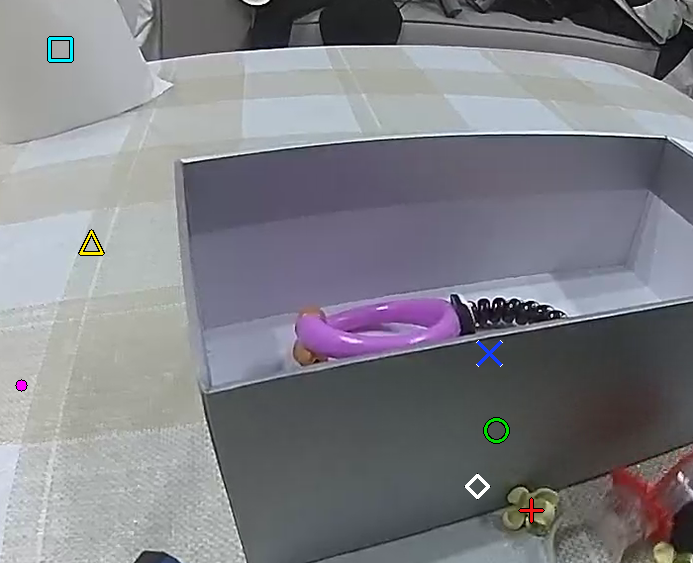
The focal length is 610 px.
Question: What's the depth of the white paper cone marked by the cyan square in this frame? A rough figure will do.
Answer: About 35cm.

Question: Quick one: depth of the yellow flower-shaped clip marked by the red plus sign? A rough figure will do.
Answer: Looks like 14cm.

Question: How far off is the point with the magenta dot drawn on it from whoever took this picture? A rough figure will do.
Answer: Close to 19cm.

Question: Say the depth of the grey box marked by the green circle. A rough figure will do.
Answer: 13cm or so.

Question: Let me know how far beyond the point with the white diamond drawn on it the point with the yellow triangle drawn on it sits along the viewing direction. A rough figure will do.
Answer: The point with the yellow triangle drawn on it is farther by 12cm.

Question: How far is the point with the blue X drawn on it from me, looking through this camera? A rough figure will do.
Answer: It's roughly 11cm from the lens.

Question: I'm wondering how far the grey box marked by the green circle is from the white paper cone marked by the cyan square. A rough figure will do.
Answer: Straight line: 37cm.

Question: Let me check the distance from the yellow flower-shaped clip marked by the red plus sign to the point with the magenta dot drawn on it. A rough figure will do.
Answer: Around 17cm, point to point.

